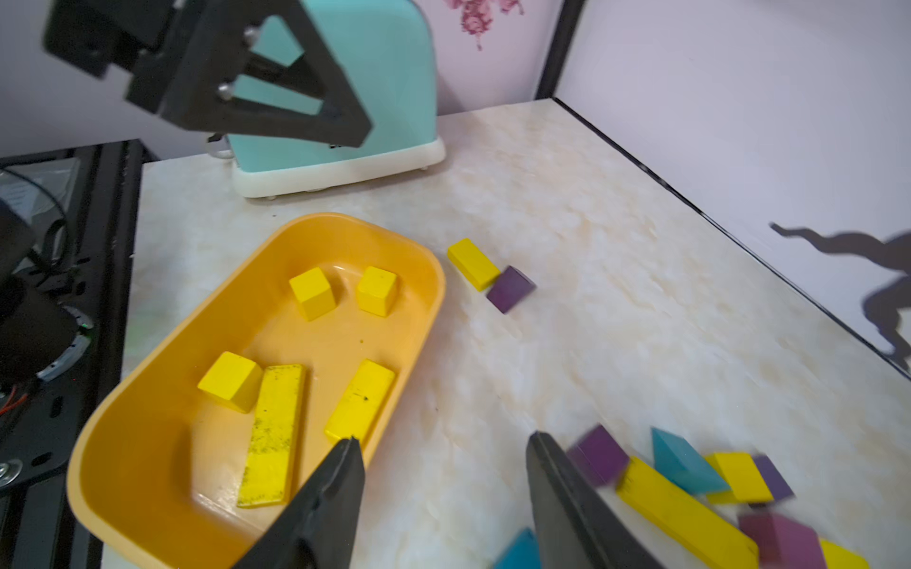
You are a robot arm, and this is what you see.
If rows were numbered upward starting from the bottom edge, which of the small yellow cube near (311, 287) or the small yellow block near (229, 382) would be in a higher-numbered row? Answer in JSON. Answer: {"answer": "the small yellow cube"}
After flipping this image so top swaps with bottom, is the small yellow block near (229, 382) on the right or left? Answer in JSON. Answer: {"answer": "left"}
